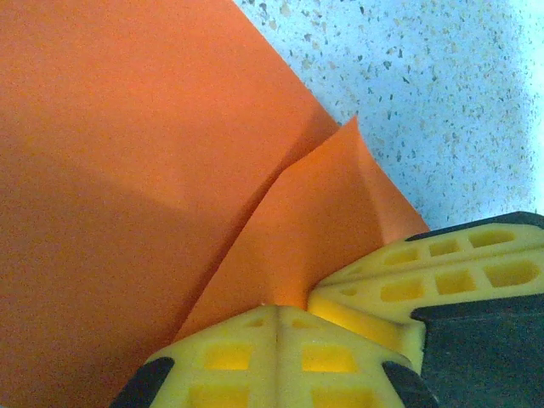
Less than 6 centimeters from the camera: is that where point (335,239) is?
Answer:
Nope.
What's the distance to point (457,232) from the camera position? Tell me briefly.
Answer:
I'd say 9.9 centimeters.
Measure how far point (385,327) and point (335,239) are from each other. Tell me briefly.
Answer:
About 3.7 centimeters.
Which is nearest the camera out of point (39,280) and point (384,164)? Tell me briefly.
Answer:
Closer: point (39,280)
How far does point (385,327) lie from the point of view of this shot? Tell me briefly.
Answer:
I'd estimate 7.2 centimeters.
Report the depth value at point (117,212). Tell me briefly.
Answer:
Roughly 7.2 centimeters from the viewpoint.
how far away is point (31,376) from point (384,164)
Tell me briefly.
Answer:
About 11.7 centimeters apart.
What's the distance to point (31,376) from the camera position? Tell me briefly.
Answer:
Point (31,376) sits about 6.4 centimeters away.
